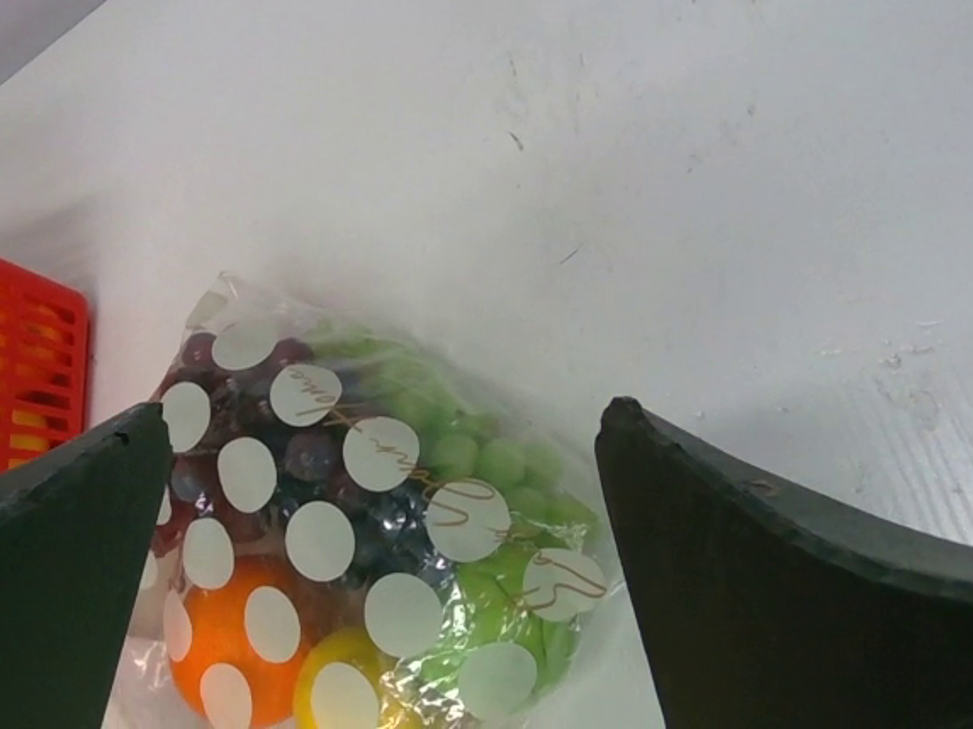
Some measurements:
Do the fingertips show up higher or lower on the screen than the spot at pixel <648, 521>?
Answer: higher
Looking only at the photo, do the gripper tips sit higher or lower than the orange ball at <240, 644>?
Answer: higher
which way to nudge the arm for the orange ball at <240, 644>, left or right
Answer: left
